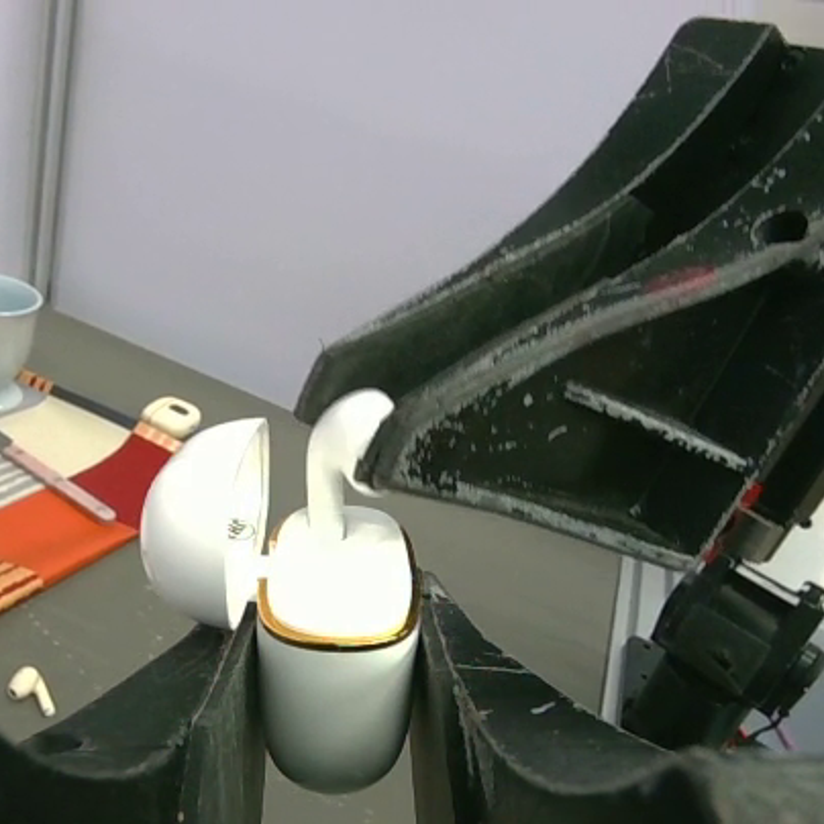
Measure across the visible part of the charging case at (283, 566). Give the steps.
True span ~ 5.2 cm
Endpoints: (193, 436), (403, 740)
Apparent span = sqrt((403 - 193)**2 + (740 - 436)**2) = 369 px
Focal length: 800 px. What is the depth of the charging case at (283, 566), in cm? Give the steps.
Distance from the camera = focal length * true span / apparent span = 800 * 5.2 / 369 = 11.3 cm
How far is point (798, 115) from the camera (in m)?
0.152
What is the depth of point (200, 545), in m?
0.099
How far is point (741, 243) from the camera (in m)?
0.133
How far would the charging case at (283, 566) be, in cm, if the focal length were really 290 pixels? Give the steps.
Distance from the camera = focal length * true span / apparent span = 290 * 5.2 / 369 = 4.1 cm
